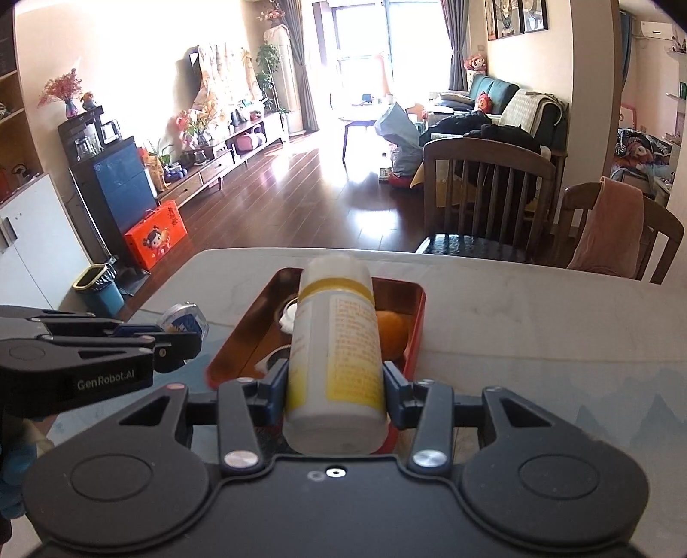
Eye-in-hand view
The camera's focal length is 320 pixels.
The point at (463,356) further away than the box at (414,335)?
yes

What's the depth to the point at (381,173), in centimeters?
256.0 cm

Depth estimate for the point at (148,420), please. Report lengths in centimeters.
7.3 cm

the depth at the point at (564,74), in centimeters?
117.4 cm

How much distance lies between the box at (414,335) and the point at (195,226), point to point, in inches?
101.0 in

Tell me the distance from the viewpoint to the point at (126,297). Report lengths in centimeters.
176.3 cm

